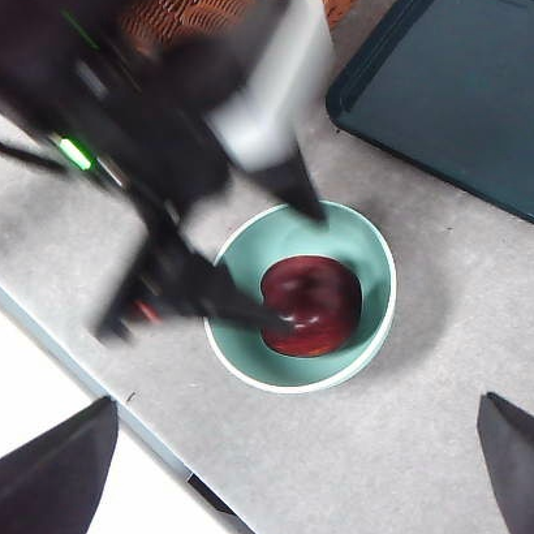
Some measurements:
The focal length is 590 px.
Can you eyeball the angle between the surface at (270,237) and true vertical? about 16 degrees
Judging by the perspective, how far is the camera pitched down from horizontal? about 59 degrees
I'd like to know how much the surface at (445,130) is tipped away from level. about 0 degrees
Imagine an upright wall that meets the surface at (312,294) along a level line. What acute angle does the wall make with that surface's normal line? about 15 degrees
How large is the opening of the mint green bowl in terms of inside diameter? about 4.4 inches
